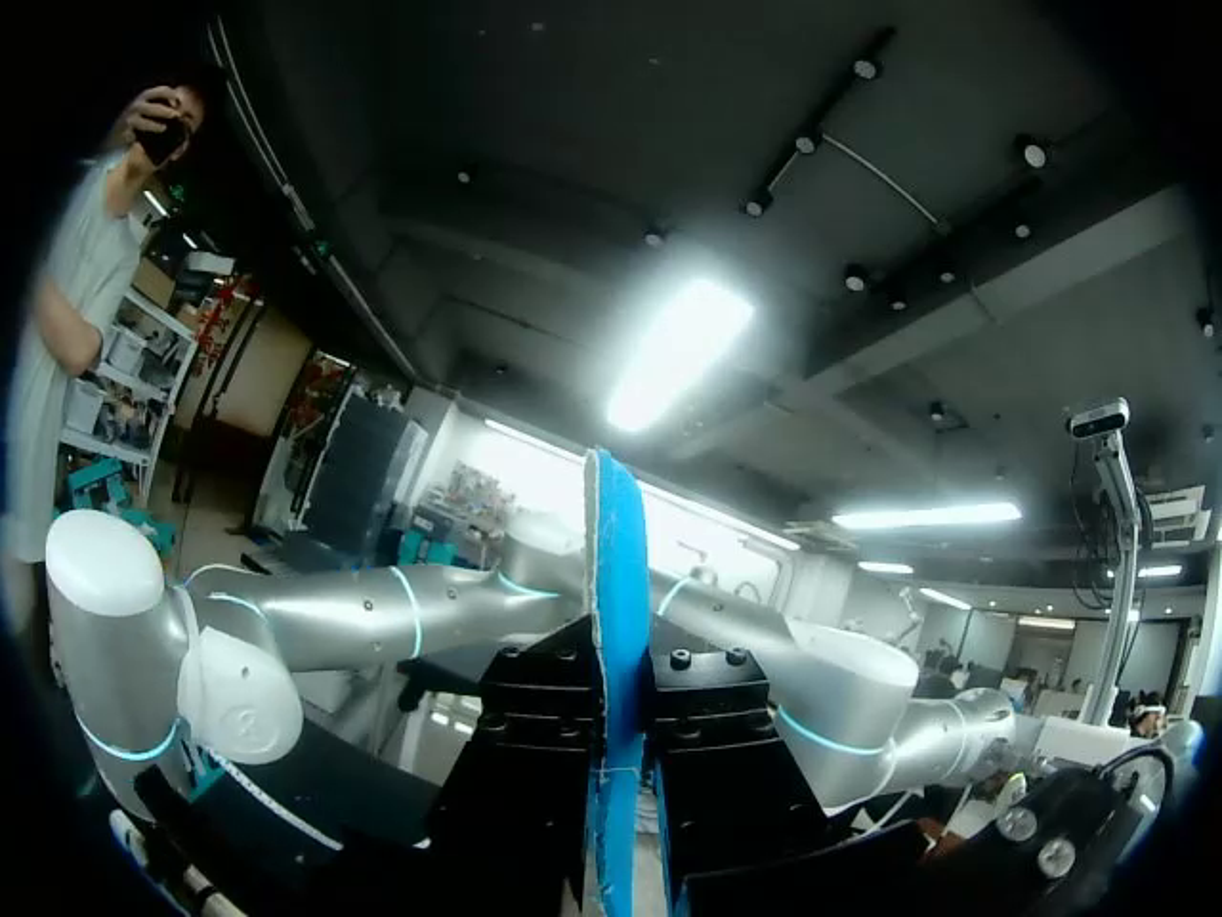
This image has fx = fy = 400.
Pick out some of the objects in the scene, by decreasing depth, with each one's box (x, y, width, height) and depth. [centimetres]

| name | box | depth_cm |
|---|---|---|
| rectangular ceiling light | [832, 502, 190, 27] | 256.1 |
| black track spotlight | [844, 264, 25, 28] | 195.9 |
| black track spotlight | [743, 189, 30, 29] | 167.2 |

